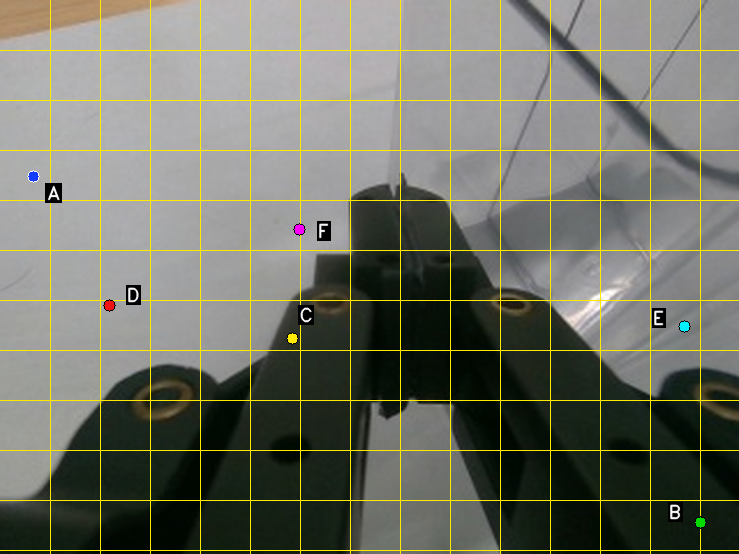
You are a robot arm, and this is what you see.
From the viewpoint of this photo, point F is 16 cm away.
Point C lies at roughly 7 cm from the camera.
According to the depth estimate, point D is 15 cm from the camera.
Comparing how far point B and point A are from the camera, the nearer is point B.
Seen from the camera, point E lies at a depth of 15 cm.
